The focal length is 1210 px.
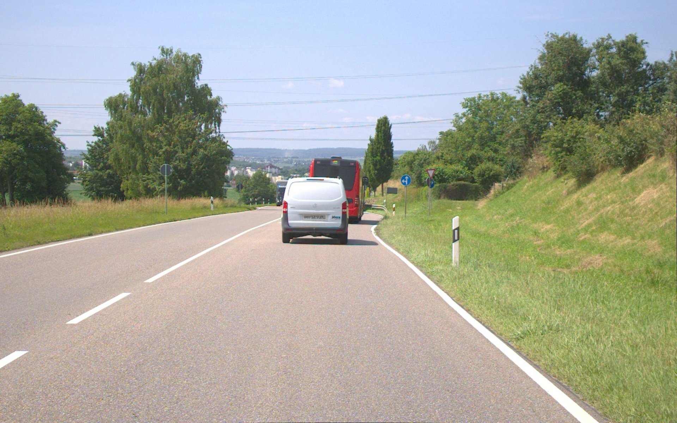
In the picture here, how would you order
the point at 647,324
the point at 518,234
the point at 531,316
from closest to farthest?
1. the point at 647,324
2. the point at 531,316
3. the point at 518,234

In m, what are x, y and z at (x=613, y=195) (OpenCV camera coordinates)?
(7.99, -0.35, 34.83)

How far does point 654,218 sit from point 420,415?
21479 millimetres

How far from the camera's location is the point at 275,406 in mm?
8393

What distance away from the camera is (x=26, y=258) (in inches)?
933

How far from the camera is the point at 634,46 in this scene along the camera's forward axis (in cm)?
7743

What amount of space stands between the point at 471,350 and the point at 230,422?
13.7 feet

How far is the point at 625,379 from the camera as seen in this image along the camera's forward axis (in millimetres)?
8787

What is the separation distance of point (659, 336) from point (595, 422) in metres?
2.48

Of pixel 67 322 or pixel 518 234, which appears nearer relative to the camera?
pixel 67 322

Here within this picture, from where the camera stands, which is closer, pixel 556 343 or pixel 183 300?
pixel 556 343

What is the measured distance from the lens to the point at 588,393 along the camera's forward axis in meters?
8.80

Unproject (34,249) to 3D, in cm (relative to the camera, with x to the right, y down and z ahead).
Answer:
(-675, 94, 2703)

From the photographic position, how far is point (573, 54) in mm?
79290

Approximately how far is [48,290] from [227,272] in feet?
15.9

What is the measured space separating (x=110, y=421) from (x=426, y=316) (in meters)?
7.28

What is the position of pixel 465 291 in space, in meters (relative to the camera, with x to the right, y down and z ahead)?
(1.84, 1.19, 17.28)

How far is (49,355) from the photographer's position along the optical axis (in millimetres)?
10659

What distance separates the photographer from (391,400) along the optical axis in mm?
8675

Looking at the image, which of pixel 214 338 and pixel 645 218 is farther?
pixel 645 218

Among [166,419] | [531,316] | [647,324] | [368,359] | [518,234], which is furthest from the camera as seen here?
[518,234]

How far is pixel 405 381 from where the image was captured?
9.57m

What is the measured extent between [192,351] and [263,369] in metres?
1.22
